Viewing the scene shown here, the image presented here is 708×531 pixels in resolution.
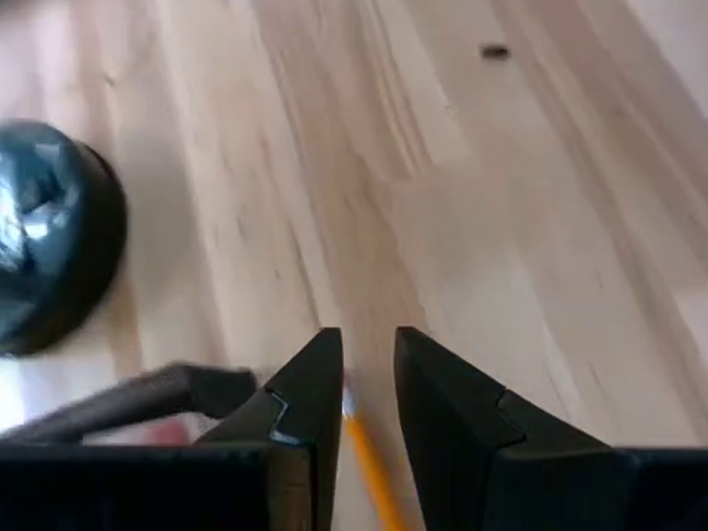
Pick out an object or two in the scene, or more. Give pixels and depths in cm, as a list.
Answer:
- short orange length [373, 471]: 18.3 cm

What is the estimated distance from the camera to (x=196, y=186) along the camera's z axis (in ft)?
0.806

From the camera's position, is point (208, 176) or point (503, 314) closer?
point (503, 314)

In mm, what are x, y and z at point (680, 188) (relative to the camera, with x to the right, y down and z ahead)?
(127, -30, 190)

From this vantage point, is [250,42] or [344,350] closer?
[344,350]

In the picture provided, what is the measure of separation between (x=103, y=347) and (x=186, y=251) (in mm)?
63

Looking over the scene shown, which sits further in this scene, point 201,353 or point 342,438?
point 201,353

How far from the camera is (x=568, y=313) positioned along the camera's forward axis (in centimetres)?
18.7

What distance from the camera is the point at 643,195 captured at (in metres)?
0.192

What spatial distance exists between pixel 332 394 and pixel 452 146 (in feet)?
0.551

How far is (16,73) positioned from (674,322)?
396 mm

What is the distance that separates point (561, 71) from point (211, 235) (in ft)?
0.586

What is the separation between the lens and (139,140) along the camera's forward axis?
0.867 feet

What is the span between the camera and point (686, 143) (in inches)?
7.63

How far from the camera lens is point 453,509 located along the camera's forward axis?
0.232 ft

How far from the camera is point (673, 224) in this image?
0.613ft

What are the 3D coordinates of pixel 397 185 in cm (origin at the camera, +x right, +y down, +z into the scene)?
(1.9, -3.6, 21.9)

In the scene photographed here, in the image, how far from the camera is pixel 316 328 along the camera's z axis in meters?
0.210
